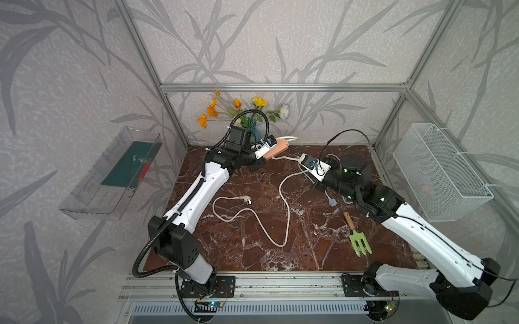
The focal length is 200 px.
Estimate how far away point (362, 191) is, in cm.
47.7
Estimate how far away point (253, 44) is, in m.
0.835
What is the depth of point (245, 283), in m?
0.767
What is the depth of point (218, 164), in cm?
53.1
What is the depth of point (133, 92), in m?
0.814
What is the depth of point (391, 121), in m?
1.099
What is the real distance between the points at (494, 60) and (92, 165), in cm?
129.2
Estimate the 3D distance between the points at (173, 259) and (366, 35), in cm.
102.7
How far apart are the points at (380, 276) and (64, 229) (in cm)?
92.8
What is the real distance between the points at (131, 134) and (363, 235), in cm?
105.2
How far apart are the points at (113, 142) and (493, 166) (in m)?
1.253
